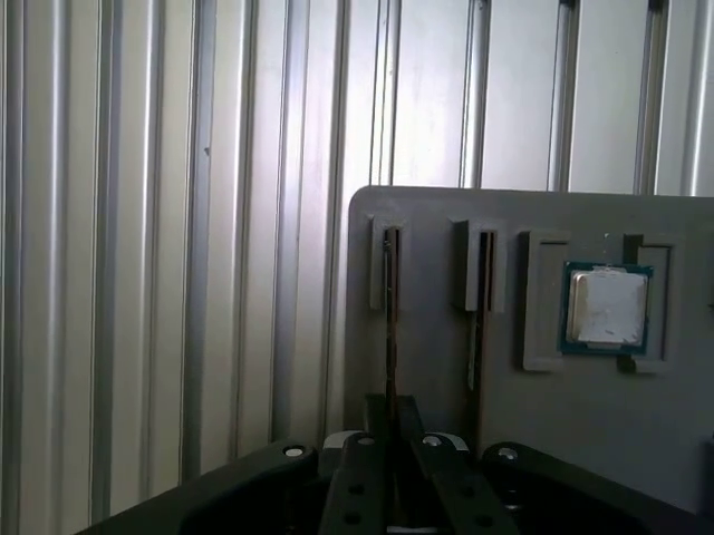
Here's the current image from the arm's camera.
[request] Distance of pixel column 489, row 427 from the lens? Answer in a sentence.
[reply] It's 18.7 centimetres away.
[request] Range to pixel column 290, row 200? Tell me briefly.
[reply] Roughly 19.2 centimetres from the viewpoint.
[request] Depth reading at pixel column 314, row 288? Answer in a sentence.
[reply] That's 19.4 centimetres.
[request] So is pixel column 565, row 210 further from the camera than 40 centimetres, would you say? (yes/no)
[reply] No.
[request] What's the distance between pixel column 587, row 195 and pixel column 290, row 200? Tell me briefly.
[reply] Somewhere around 12.6 centimetres.
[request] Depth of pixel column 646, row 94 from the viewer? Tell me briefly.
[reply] 19.2 centimetres or so.
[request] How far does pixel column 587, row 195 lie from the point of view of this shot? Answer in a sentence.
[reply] I'd estimate 18.4 centimetres.
